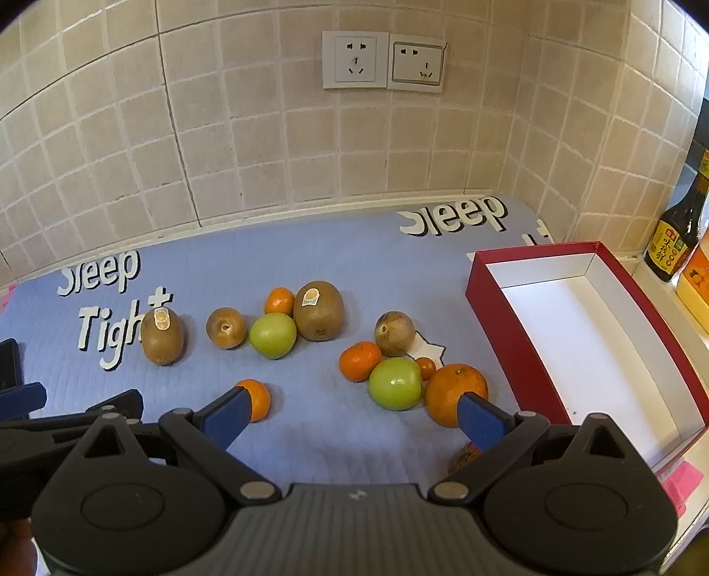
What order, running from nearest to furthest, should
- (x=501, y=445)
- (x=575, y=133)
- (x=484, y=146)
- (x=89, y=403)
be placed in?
(x=501, y=445)
(x=89, y=403)
(x=575, y=133)
(x=484, y=146)

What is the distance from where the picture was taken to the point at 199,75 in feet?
0.96

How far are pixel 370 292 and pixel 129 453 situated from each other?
0.35 metres

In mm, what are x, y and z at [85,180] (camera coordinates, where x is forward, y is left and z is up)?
(333, 395, 195)

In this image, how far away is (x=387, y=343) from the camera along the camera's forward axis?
1.033ft

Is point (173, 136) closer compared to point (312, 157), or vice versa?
point (173, 136)

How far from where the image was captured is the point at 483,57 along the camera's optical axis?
1.117 feet

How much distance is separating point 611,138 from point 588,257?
0.17 metres

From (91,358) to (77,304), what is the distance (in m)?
0.12

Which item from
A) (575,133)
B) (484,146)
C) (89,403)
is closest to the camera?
(89,403)

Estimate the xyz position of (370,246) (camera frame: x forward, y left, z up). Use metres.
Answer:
(0.444, -0.021, 0.092)

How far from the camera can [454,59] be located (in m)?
0.34

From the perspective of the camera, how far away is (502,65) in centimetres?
35.0

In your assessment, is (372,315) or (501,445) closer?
(501,445)

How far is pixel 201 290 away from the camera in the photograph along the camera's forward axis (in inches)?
15.32

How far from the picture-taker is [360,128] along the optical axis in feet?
1.33

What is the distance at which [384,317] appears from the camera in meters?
0.33

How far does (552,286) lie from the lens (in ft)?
1.30

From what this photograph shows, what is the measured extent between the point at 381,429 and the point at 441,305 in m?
0.17

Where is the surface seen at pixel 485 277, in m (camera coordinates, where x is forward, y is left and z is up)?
(0.332, -0.139, 0.039)

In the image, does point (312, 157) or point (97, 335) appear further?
point (312, 157)

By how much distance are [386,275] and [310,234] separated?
0.13 m

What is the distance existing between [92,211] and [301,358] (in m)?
0.41
